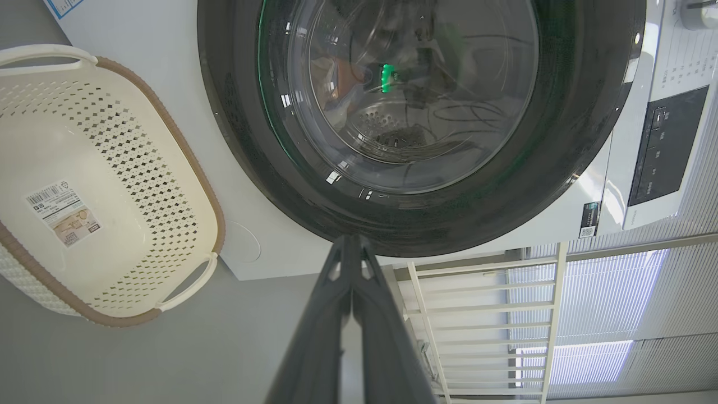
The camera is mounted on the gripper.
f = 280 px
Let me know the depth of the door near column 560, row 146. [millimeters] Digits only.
277
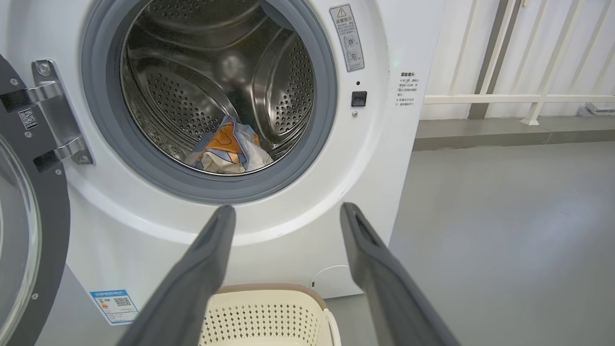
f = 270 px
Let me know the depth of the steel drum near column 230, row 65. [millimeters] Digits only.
536
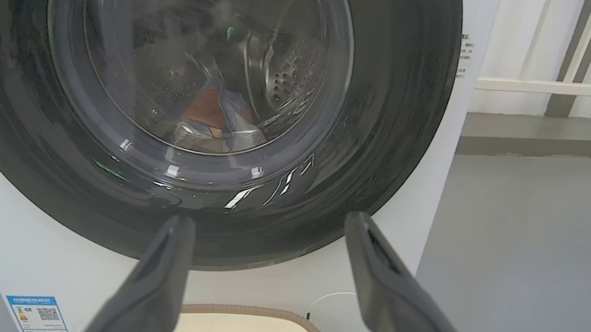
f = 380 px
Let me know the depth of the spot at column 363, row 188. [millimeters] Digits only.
389
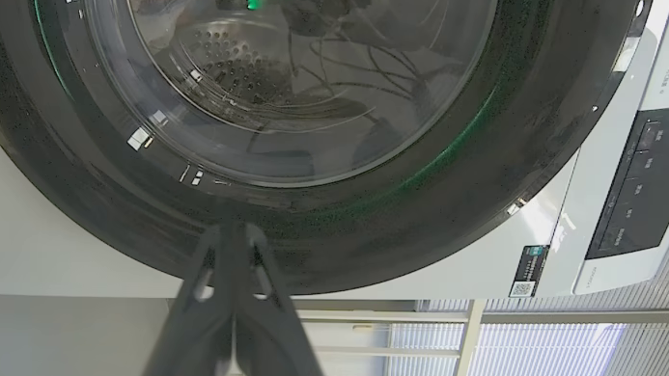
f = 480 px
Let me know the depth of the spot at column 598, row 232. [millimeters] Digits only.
436
